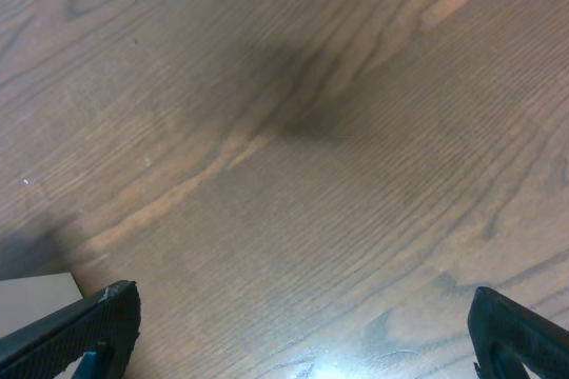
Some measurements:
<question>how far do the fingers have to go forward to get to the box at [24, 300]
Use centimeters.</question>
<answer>About 13.1 cm</answer>
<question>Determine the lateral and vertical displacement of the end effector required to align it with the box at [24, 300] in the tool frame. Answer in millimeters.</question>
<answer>216 mm to the left and 119 mm down</answer>
